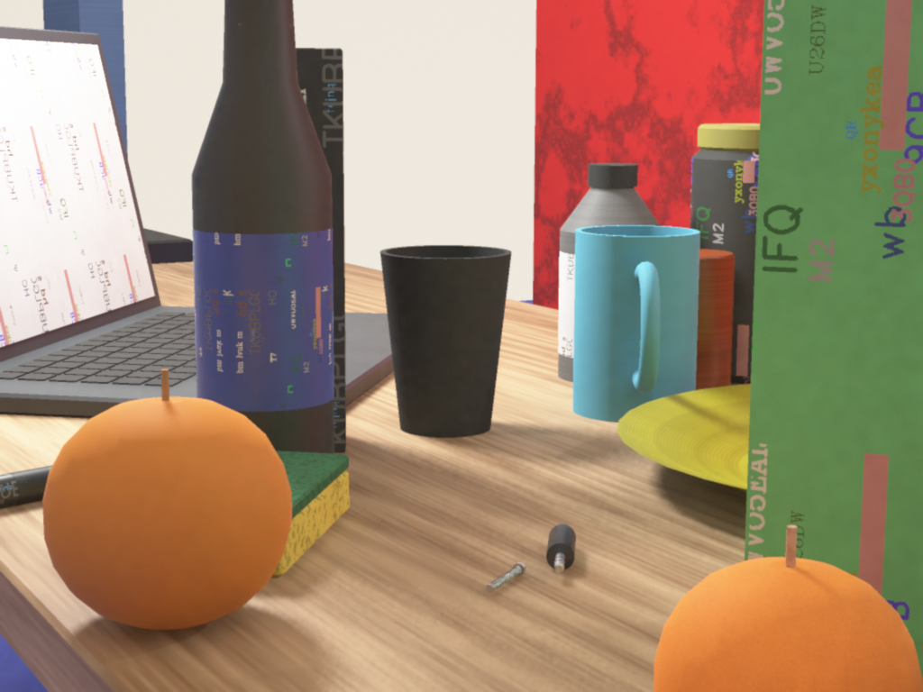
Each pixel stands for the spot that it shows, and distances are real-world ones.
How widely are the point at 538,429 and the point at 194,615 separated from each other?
34.2 cm

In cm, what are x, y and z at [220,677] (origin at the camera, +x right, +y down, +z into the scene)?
(-7.3, 10.0, 46.4)

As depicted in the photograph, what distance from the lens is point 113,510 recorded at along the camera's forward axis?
1.543 feet

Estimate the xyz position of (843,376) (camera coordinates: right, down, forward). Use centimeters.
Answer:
(11.2, 0.9, 45.2)

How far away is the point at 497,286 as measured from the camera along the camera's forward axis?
775mm

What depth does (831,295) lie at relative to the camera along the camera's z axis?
1.476 feet

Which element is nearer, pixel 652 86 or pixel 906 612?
pixel 906 612

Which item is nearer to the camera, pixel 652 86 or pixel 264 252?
pixel 264 252

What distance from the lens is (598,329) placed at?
0.818 metres

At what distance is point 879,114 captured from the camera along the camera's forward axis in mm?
437

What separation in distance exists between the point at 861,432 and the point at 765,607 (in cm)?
10.8

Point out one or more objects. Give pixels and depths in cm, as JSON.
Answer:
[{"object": "cup", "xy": [445, 334], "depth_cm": 76.8}, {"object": "laptop", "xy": [92, 249], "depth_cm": 106.8}]

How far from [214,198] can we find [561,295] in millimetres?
338

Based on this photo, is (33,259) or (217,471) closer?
(217,471)

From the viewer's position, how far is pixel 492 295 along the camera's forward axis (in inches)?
30.44

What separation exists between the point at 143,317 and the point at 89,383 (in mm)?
250

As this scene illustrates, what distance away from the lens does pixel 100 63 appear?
3.718 ft

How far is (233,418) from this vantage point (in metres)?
0.501
